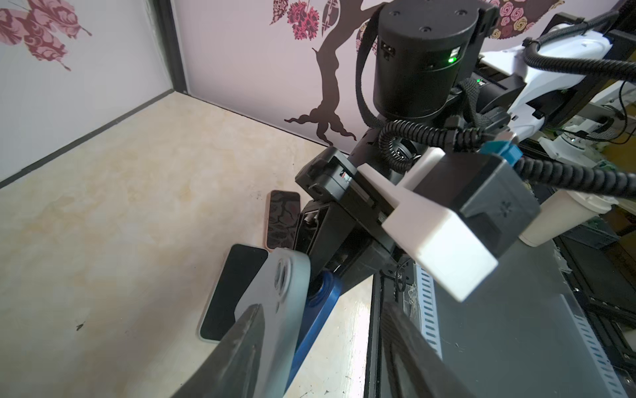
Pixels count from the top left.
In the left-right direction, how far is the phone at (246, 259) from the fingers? Best guess: 13.4 cm to the left.
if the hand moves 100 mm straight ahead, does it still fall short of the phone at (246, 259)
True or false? true
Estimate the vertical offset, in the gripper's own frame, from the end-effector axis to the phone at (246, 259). The gripper should go 20.0 cm down.
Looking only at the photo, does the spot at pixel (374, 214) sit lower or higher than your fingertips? In the photo, the spot at pixel (374, 214) appears higher than the fingertips.
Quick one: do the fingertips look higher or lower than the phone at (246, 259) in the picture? In the picture, the fingertips appear lower than the phone at (246, 259).
